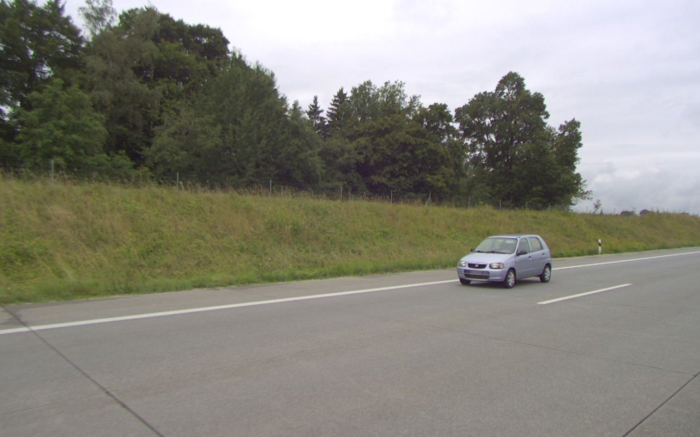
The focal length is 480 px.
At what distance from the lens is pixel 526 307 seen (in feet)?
31.4

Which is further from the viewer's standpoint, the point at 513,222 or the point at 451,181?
the point at 451,181

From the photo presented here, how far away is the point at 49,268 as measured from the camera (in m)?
13.4

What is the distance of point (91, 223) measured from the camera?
16.2 meters

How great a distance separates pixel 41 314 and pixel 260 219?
13.3m

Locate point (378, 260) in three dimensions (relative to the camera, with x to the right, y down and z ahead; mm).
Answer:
(1085, 1585, 18676)

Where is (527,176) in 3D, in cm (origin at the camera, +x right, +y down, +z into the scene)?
(2147, -492, 5989)

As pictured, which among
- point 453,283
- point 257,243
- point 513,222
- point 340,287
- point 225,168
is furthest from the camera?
point 513,222

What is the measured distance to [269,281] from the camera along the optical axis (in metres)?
14.2

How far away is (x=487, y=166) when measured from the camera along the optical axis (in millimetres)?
65184

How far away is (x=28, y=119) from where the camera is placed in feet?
78.8

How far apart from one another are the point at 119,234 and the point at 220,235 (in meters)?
3.94

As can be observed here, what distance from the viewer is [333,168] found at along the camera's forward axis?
38859mm

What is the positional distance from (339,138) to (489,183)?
2901 centimetres

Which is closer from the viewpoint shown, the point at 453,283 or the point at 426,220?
the point at 453,283

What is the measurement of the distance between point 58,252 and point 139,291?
4.41 m

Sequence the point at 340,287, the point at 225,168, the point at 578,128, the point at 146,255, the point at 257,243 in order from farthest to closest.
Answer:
the point at 578,128, the point at 225,168, the point at 257,243, the point at 146,255, the point at 340,287

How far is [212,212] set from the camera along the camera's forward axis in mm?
20484

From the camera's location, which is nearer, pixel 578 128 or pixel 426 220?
pixel 426 220

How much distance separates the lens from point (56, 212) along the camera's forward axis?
15.5m

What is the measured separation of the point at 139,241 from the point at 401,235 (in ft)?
47.8

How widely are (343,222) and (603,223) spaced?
127 feet

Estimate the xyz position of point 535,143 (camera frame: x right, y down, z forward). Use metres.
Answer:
(21.38, -8.38, 56.92)
